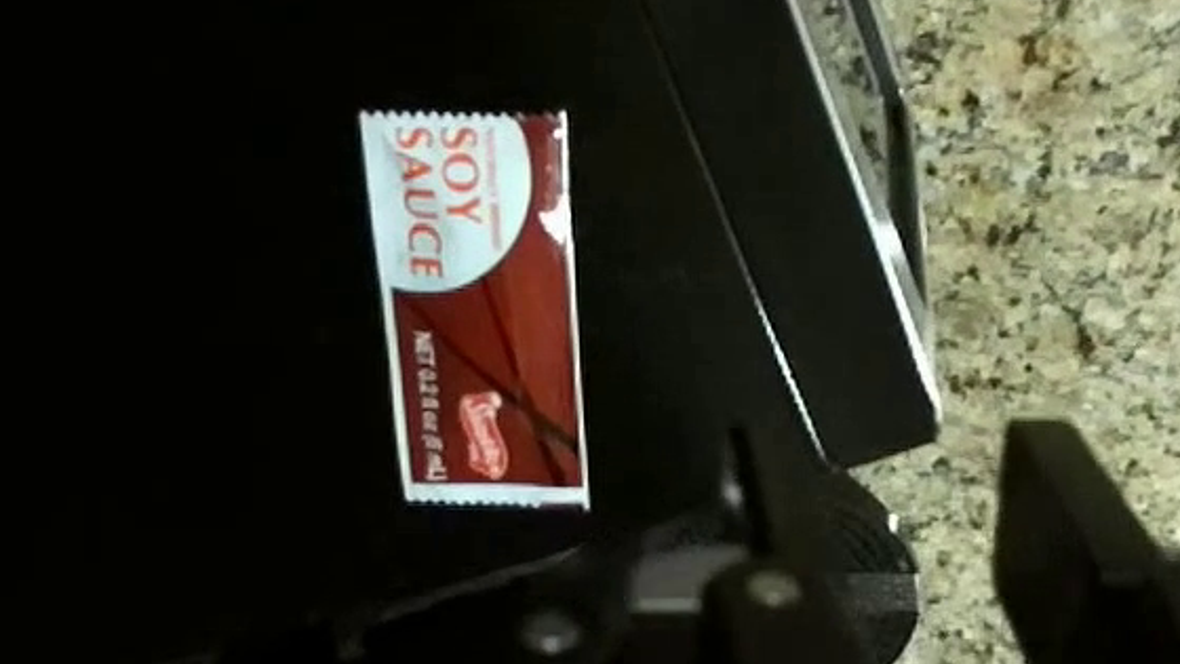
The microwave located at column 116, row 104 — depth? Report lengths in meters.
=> Measured from the camera, the microwave located at column 116, row 104 is 0.331 m away.
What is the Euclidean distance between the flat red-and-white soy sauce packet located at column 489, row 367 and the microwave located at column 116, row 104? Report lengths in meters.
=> The Euclidean distance from the flat red-and-white soy sauce packet located at column 489, row 367 to the microwave located at column 116, row 104 measures 0.098 m.
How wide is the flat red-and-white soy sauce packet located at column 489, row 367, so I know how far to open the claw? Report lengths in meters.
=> The width across the flat red-and-white soy sauce packet located at column 489, row 367 works out to 0.043 m.
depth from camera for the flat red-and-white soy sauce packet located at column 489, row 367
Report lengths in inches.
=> The flat red-and-white soy sauce packet located at column 489, row 367 lies at roughly 13.7 in from the camera.
